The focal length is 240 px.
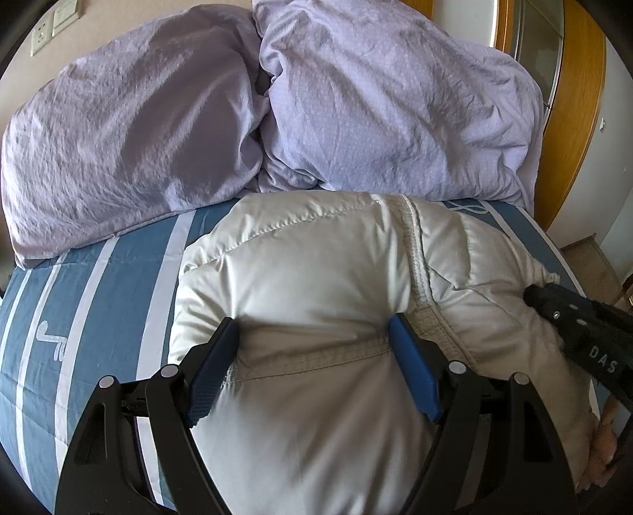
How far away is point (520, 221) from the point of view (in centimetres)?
36.2

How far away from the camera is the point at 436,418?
56mm

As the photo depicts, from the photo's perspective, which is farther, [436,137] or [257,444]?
[436,137]

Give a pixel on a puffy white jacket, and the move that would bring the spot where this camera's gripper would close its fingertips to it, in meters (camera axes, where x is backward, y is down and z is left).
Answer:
(316, 277), offset (0.018, -0.025, 0.000)

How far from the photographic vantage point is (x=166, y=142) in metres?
0.242

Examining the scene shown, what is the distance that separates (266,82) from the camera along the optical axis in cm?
29.5

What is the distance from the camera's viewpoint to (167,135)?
0.239 m

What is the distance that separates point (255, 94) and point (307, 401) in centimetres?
34.8

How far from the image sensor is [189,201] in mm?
309

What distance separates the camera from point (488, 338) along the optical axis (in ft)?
0.314

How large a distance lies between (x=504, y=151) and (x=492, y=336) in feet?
1.401

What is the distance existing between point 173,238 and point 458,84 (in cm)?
46.1

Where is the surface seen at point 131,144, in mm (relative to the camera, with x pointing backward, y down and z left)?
(-217, -142, 234)

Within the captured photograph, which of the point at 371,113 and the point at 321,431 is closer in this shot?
the point at 321,431

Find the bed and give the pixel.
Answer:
(106, 300)

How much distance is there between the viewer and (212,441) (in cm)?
8.0

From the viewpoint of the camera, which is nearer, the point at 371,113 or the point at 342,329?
the point at 342,329

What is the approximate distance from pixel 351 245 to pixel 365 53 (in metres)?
0.282

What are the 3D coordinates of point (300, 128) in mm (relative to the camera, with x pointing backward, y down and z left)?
(-278, -163, 21)
